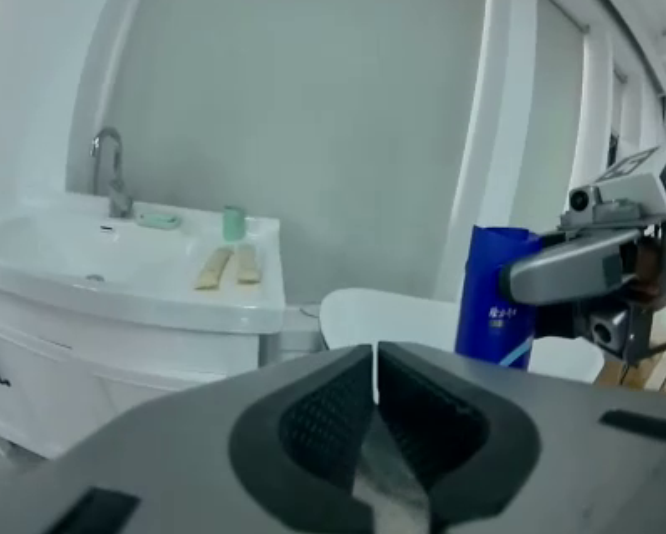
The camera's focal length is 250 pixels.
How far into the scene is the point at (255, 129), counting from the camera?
0.853 metres
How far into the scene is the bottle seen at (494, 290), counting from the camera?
0.126 metres
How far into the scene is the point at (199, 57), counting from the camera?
0.714 metres
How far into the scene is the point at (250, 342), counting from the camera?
0.418 metres
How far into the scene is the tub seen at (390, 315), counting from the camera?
0.896 metres
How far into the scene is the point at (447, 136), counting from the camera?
0.981 metres
